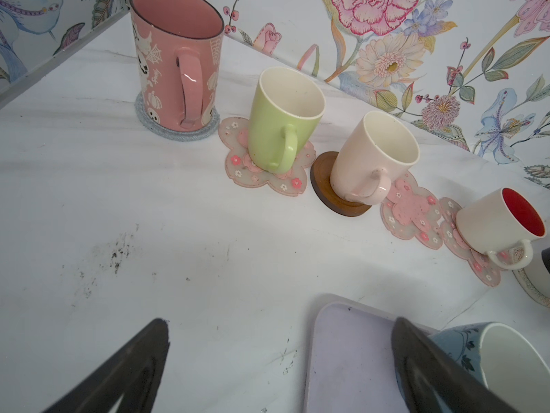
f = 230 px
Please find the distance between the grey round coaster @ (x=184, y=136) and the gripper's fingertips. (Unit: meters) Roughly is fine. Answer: 0.28 m
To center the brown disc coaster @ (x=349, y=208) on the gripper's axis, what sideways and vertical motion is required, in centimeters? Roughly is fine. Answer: right 10 cm; down 7 cm
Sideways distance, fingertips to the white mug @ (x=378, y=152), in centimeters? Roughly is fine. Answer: right 11 cm
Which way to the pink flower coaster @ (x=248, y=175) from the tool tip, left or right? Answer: left
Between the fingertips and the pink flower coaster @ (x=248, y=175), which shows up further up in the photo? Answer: the pink flower coaster @ (x=248, y=175)
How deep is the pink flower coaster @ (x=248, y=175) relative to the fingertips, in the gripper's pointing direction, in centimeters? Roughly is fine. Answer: 24 cm
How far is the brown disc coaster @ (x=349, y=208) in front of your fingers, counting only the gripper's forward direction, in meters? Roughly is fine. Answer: 0.24 m
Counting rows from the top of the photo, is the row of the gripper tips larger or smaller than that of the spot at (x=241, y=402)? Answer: smaller
